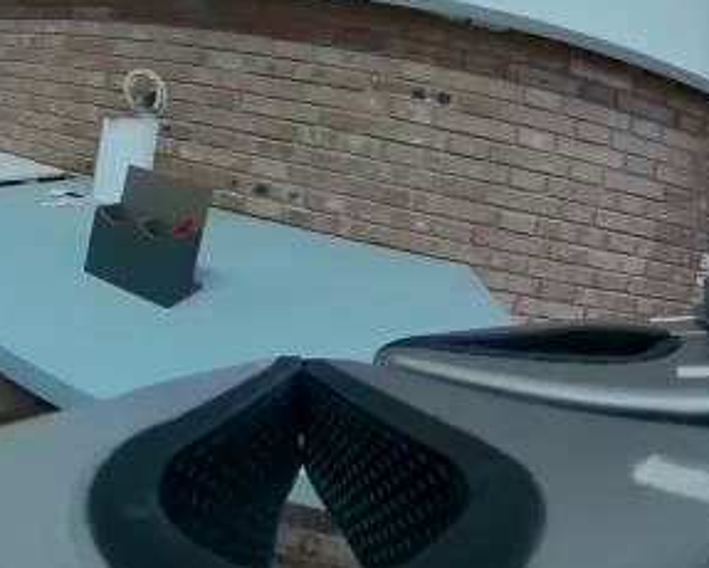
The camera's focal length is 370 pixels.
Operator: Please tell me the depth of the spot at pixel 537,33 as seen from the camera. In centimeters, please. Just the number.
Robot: 77.6
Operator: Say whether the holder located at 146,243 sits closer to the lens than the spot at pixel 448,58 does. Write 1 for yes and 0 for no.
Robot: 1
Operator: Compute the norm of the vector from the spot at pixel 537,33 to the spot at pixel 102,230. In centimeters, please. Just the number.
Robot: 105.4
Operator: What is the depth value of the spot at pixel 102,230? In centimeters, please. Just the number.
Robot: 44.1
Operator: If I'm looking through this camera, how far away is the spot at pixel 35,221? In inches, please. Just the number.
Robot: 21.4
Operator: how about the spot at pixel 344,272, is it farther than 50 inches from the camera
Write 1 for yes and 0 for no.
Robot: 0
